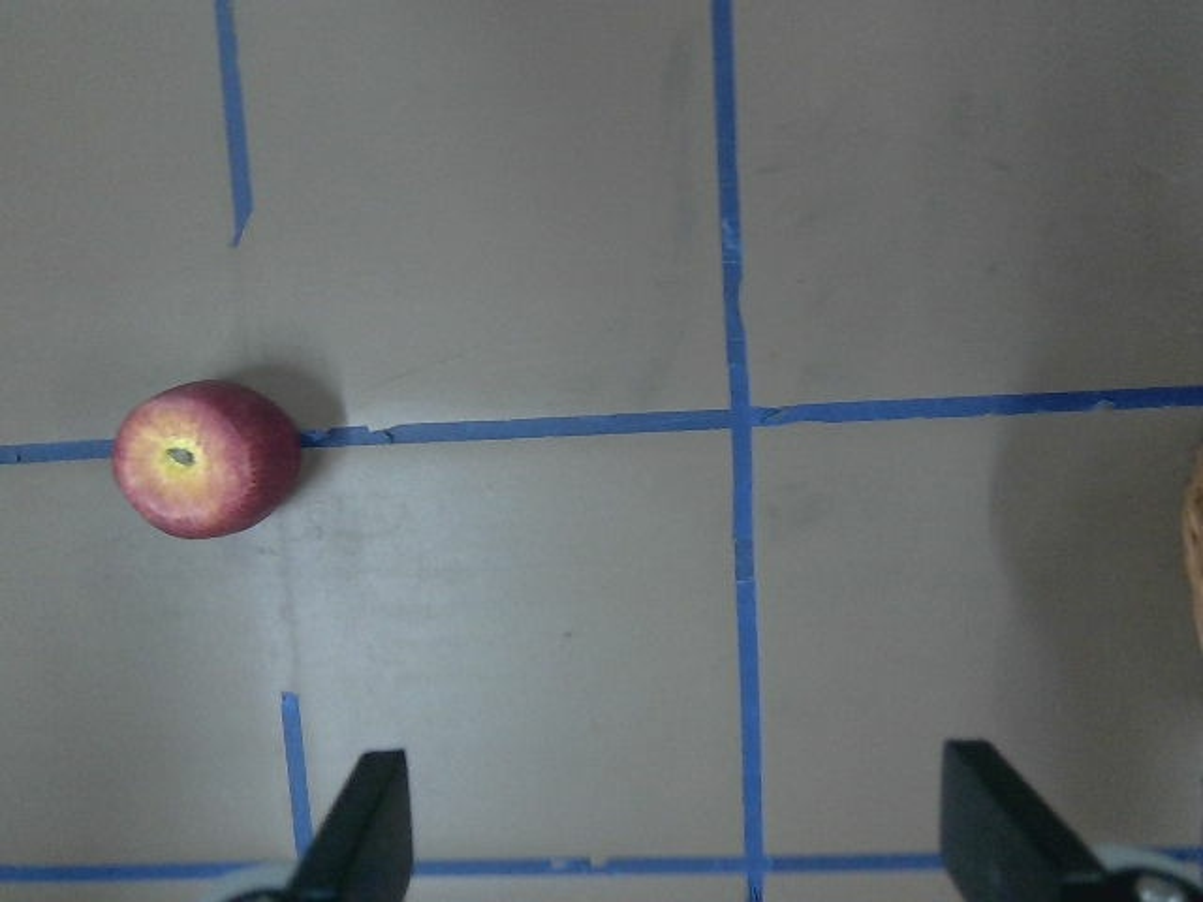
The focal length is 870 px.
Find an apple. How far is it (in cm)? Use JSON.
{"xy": [207, 455], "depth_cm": 39.1}
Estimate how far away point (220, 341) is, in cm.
44.8
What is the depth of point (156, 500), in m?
0.393
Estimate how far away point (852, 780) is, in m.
0.457
